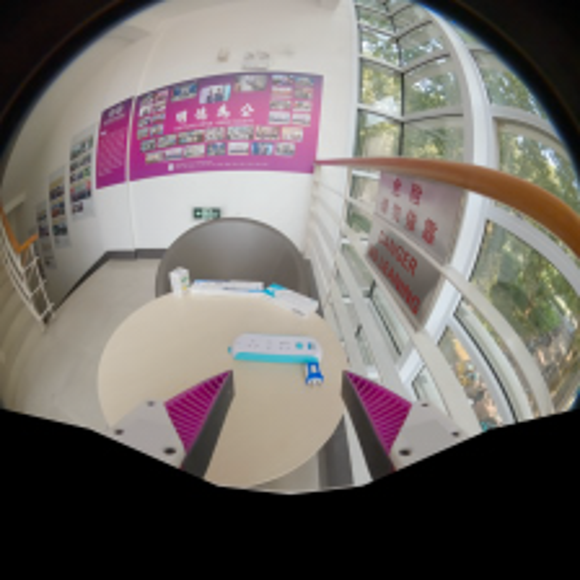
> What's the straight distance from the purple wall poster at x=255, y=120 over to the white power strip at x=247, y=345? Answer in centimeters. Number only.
227.0
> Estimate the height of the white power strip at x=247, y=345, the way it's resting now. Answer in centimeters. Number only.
3.2
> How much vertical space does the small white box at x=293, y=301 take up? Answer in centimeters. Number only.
2.5
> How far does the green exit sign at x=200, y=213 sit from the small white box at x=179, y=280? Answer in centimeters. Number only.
202.2
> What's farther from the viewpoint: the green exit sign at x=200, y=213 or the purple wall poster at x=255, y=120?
green exit sign
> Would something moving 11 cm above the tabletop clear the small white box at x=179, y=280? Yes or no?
Yes
